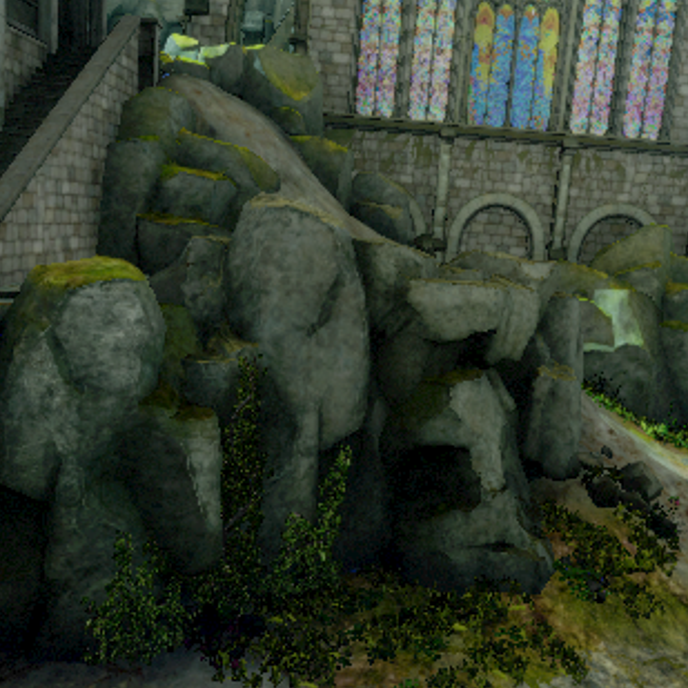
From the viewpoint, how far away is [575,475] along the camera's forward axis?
18887mm

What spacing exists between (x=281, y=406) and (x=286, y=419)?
30 centimetres

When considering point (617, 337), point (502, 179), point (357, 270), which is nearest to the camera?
point (357, 270)

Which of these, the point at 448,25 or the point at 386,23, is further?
the point at 448,25

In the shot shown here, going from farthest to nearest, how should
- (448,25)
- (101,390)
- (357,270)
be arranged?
(448,25) > (357,270) > (101,390)

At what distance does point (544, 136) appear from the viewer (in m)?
28.1

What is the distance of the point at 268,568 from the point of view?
15.1m

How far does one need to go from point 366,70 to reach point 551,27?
1695 cm

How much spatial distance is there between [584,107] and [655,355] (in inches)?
717

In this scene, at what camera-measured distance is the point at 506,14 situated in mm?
55229

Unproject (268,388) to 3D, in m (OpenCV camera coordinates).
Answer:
(-1.55, 0.91, 14.92)

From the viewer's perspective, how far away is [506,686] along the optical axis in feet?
41.8

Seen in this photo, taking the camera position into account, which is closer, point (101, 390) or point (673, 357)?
point (101, 390)

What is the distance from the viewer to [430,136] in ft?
93.8

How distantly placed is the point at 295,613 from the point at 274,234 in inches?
301

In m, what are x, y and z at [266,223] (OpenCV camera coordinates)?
(-1.57, -2.48, 14.67)

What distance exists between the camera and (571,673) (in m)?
13.1

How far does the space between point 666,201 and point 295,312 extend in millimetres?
20436

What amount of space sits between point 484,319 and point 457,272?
197 cm

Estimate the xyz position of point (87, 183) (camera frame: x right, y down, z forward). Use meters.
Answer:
(-6.50, -4.11, 18.39)

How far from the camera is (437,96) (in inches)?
2699

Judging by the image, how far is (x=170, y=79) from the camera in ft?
72.4

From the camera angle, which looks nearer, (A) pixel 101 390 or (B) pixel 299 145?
(A) pixel 101 390
